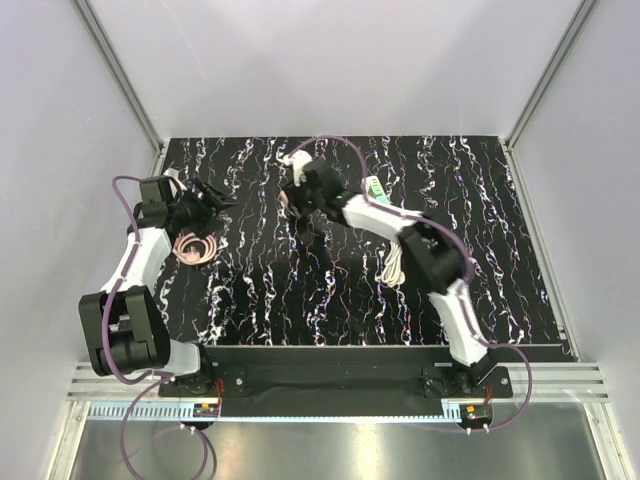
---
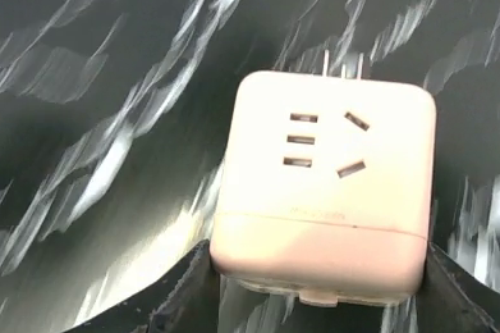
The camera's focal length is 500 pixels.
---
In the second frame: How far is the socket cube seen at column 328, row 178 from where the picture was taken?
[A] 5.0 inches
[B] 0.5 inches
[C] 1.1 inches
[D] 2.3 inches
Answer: [A]
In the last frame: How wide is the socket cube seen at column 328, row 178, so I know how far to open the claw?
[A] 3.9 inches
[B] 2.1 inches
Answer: [B]
